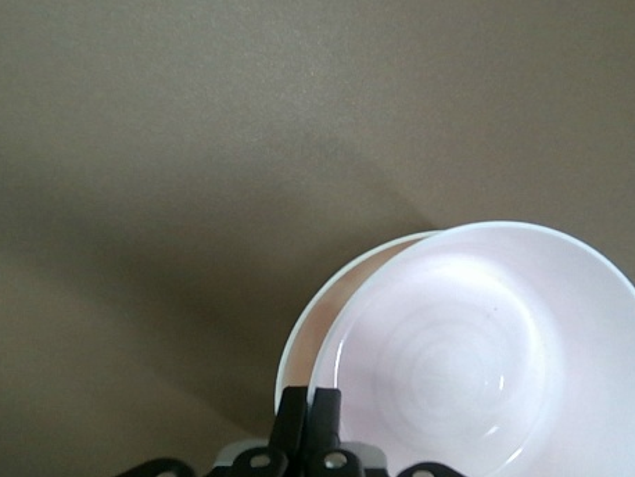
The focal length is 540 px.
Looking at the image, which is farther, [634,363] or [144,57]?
[144,57]

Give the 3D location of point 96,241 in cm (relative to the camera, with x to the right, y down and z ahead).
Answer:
(-8.7, 0.1, 21.5)

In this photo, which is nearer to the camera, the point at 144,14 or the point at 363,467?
the point at 363,467

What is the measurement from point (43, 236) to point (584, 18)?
0.786 ft

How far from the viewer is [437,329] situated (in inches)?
8.21

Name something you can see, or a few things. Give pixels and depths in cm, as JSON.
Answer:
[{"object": "white bowl", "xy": [305, 334], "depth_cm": 22.5}, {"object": "pink bowl", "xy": [492, 363], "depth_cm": 20.9}]

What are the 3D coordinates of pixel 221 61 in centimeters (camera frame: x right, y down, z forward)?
(-3.8, -6.9, 20.9)

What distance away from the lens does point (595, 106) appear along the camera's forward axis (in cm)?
22.7

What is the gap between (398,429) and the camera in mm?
211

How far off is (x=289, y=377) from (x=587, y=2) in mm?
204

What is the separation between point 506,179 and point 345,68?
0.08 meters

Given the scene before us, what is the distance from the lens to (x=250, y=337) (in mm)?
227

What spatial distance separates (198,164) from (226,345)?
0.07 m

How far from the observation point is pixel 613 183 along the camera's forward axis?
9.16 inches

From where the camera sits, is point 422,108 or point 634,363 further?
point 422,108

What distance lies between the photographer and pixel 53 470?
0.743 ft

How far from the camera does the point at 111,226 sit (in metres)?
0.21

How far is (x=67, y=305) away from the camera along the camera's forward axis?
0.22 meters
